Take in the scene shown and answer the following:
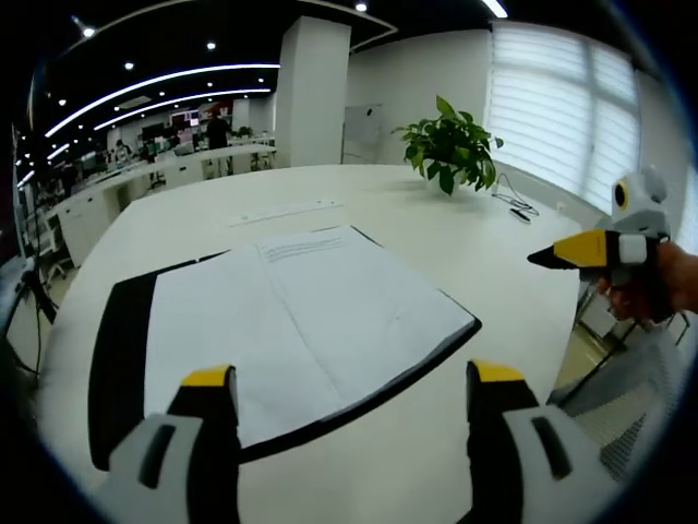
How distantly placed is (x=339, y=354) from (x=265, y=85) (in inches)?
299.11

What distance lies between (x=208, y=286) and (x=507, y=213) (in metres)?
0.977

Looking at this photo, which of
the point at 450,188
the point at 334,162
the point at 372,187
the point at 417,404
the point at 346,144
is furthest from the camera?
the point at 346,144

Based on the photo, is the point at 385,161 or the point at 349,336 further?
the point at 385,161

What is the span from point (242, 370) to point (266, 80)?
741.2cm

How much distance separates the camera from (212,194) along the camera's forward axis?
0.637 metres

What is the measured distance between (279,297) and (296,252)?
0.101 m

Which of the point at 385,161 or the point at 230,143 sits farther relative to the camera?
the point at 230,143

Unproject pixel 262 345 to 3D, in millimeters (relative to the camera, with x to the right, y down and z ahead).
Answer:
(-87, 82, 201)

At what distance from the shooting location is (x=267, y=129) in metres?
5.970

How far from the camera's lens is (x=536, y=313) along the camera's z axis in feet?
0.882

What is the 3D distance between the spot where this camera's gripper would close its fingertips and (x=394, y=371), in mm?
86

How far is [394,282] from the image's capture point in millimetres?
299

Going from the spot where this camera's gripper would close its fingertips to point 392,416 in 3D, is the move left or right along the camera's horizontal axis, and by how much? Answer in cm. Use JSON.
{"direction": "right", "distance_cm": 3.0}

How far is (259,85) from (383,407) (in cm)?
762.8

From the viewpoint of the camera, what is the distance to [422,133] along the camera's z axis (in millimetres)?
758

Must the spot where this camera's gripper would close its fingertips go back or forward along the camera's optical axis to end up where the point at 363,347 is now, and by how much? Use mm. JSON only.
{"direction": "forward", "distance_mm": 93}

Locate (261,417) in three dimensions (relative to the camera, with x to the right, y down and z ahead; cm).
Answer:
(-7.1, 12.3, 14.0)

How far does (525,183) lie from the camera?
5.427ft

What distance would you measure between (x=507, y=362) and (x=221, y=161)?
512.3 cm

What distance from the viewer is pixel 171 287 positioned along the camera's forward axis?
256 millimetres

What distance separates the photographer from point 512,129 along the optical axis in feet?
5.139

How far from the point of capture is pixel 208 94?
14.097 feet

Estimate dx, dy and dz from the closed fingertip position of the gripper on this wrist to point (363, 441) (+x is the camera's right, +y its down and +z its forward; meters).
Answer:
(0.006, 0.082, 0.023)

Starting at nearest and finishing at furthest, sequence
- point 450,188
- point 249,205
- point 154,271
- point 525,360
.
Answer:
point 525,360
point 154,271
point 249,205
point 450,188

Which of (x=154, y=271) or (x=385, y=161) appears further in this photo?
(x=385, y=161)

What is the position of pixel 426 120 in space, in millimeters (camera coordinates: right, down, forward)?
(260, -485, 653)
